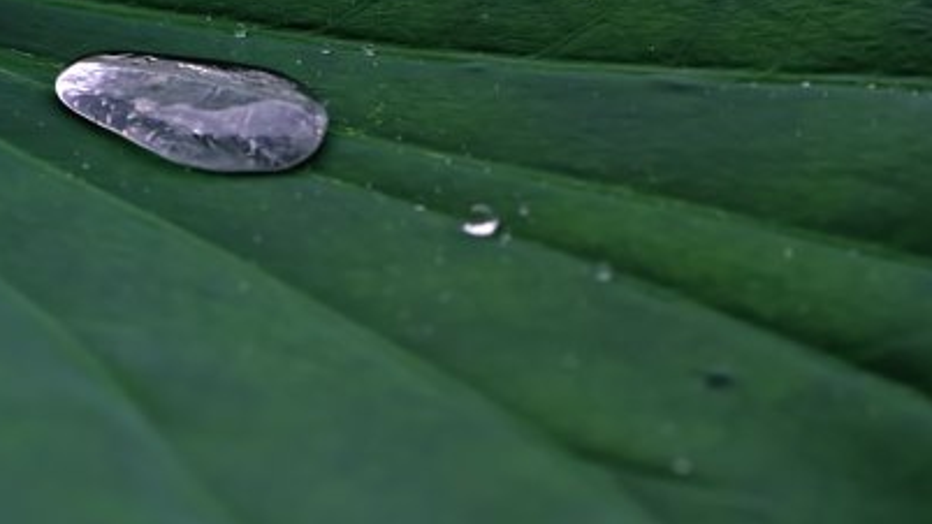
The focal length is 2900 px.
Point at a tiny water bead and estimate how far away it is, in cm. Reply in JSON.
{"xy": [198, 110], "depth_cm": 26.8}
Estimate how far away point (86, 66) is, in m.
0.27
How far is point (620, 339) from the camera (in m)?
0.24
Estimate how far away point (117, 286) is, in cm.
24.3
